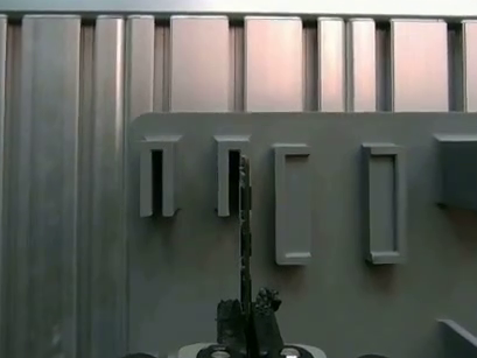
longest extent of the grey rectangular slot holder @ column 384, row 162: 6 cm
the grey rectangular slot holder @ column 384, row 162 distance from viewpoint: 23 cm
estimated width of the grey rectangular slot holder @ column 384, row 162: 2 cm
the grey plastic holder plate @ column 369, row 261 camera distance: 24 cm
